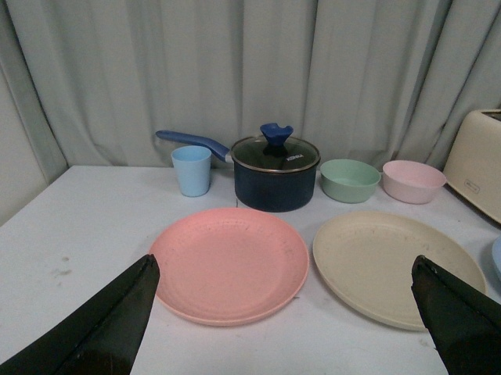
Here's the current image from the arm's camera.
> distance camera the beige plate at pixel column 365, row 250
About 19.1 inches
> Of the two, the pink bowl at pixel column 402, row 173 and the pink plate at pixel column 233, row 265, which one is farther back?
The pink bowl
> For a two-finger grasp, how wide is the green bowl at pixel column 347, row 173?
About 4.3 inches
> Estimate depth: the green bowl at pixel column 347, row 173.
About 26.7 inches
